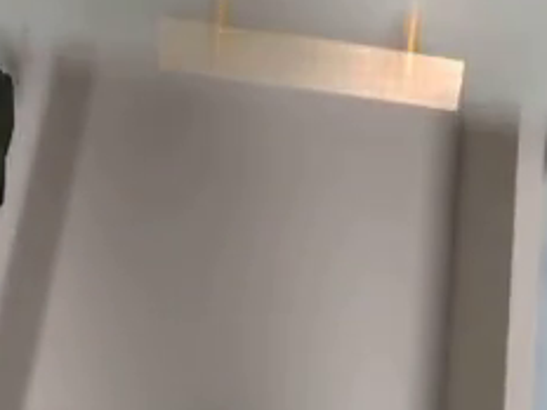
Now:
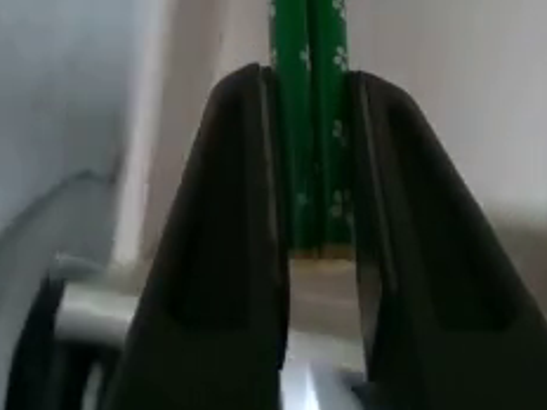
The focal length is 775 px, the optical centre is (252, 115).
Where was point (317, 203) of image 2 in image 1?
moved
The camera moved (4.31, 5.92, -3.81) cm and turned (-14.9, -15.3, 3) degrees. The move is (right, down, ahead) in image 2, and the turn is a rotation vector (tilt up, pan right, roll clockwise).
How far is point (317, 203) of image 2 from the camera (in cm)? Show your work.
In image 1: it moved, so can't triangulate
Depth ≈ 13.5 cm
